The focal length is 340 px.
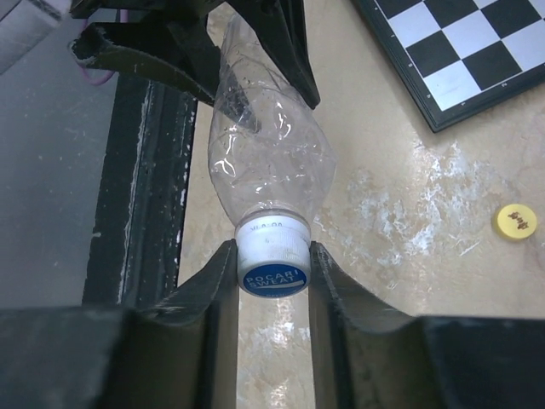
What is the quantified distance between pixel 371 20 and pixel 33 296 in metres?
0.482

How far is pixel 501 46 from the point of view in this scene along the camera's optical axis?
0.940ft

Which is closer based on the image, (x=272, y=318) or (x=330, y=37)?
(x=272, y=318)

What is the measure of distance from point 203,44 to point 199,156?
0.178 m

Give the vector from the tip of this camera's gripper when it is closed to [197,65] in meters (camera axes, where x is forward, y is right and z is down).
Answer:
(0.038, -0.044, -0.099)

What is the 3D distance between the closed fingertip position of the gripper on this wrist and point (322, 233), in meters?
0.178

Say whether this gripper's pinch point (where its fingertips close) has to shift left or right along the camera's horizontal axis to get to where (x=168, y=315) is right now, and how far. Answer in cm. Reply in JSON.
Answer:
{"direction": "left", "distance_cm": 2.2}

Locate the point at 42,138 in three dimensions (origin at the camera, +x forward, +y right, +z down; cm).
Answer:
(42.9, -30.7, -9.2)

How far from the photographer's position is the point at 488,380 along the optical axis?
0.097ft

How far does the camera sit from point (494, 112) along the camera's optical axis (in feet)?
0.980

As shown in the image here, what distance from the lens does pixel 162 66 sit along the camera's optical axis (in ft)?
0.552

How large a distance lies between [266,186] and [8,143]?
0.469 m

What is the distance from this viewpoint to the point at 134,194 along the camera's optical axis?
37.8 cm

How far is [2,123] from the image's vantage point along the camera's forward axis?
447 millimetres

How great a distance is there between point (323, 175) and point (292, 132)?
0.079 ft

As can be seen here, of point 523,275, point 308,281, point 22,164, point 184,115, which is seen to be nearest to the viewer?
point 308,281

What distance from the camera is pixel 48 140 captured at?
42.6cm

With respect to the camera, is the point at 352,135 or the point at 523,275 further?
the point at 352,135

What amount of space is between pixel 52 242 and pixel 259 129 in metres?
0.368

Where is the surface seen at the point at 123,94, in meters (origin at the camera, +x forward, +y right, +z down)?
(0.406, -0.190, -0.141)

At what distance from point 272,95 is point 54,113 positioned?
0.403m

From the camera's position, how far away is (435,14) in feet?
1.006

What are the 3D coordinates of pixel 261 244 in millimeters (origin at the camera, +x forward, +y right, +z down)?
(124, -7, 13)

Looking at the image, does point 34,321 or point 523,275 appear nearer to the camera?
point 34,321

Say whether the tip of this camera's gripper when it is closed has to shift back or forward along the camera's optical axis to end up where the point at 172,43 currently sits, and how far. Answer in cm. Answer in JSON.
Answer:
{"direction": "forward", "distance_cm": 2.8}

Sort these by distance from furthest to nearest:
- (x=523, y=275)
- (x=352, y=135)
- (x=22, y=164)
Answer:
(x=22, y=164), (x=352, y=135), (x=523, y=275)

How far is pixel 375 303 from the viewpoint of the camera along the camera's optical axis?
0.080 m
